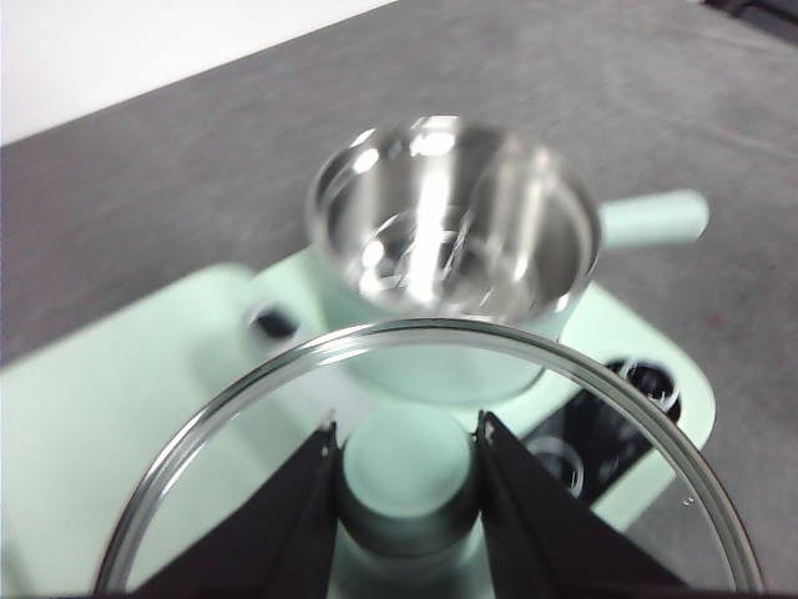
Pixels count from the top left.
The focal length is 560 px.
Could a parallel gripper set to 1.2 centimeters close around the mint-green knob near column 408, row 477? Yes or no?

no

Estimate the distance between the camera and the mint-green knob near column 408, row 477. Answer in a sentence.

It's 11 centimeters away.

